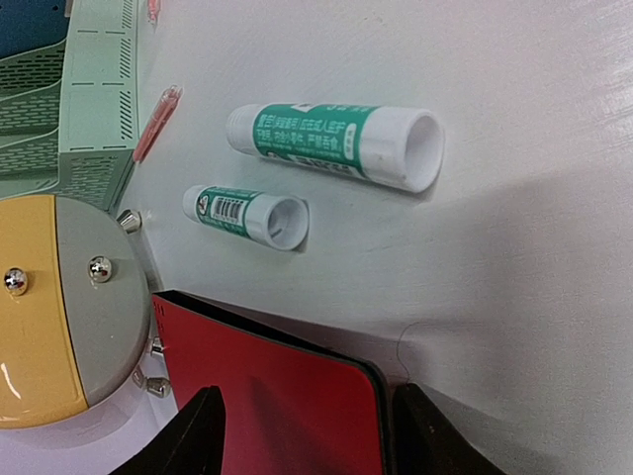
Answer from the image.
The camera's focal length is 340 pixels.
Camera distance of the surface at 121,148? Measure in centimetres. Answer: 31.0 cm.
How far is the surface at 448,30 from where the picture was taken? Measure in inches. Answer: 2.8 in.
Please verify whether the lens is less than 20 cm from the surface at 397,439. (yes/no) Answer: Yes.
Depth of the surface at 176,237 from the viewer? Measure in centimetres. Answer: 24.5 cm.
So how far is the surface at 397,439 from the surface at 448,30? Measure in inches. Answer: 4.5 in.
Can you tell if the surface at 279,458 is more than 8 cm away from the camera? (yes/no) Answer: Yes.
